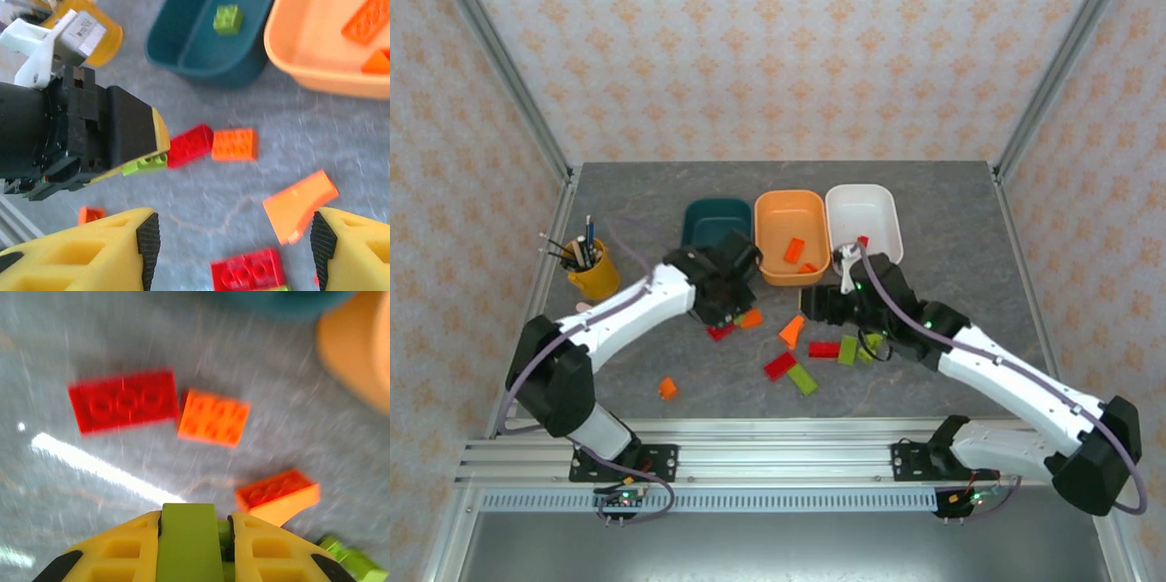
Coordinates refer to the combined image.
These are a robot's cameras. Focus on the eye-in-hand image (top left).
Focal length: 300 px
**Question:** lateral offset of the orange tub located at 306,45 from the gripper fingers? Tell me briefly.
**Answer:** That's 8.6 cm right.

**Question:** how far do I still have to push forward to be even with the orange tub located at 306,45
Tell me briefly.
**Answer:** Around 27.9 cm to go.

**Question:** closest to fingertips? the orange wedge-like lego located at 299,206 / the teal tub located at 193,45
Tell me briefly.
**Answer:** That's the orange wedge-like lego.

